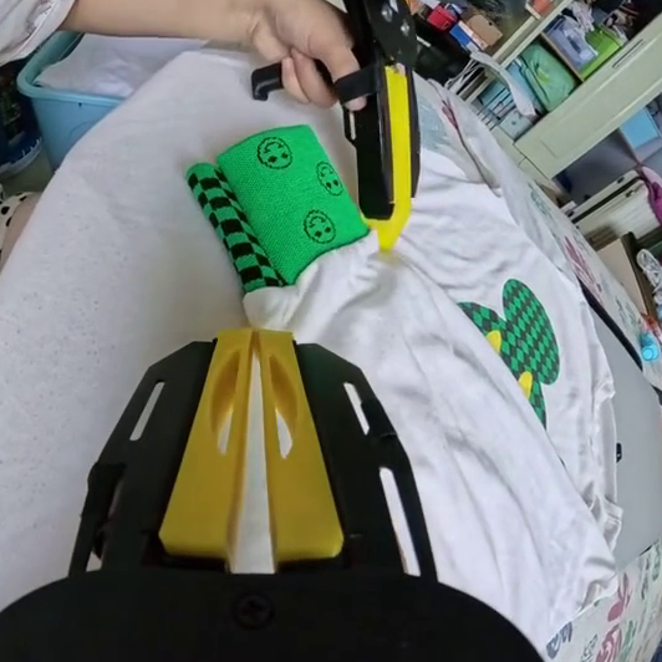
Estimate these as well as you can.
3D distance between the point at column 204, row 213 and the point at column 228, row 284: 54 mm
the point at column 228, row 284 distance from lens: 204 mm
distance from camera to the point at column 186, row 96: 260 mm
